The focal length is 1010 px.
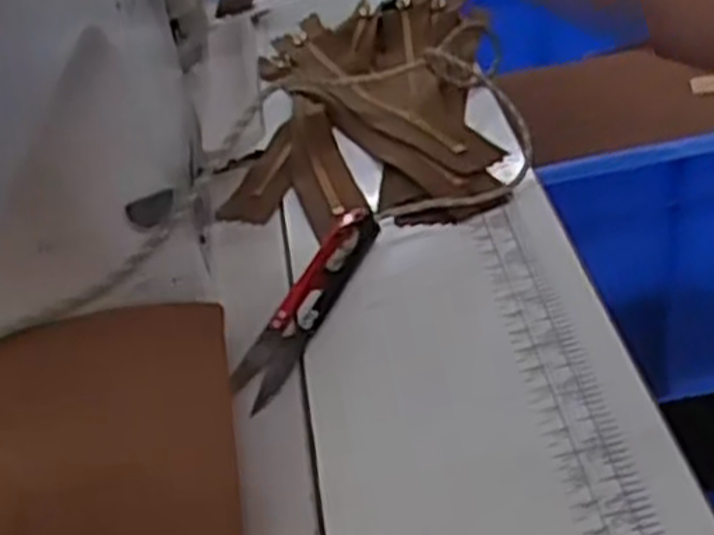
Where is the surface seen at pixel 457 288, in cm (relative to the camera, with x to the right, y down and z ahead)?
(3.8, 0.8, 38.2)

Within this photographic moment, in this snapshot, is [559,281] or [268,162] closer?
[559,281]

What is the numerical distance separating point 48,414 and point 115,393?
0.074ft

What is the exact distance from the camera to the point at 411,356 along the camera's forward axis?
0.363 m

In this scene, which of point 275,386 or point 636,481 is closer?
point 636,481

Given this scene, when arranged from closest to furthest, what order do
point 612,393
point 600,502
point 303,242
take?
point 600,502 < point 612,393 < point 303,242

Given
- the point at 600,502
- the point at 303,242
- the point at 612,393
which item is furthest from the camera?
the point at 303,242

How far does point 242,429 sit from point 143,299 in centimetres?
5.7

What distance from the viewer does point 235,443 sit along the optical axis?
13.58 inches

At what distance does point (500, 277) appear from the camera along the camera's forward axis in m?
0.385

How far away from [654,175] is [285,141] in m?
0.208

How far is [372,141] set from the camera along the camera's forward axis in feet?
1.526

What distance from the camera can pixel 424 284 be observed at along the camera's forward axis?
387mm

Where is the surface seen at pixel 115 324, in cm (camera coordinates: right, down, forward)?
(-8.2, 1.9, 34.0)

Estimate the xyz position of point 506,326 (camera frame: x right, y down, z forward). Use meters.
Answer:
(0.054, 0.021, 0.364)

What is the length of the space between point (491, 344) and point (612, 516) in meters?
0.083

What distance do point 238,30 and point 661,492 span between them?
0.885ft

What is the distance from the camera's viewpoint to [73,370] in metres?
0.335

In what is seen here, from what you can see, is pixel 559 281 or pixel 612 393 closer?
pixel 612 393

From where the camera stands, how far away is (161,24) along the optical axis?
410mm

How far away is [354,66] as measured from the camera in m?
0.526

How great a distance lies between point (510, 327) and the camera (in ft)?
1.193

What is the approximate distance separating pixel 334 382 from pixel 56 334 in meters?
0.097
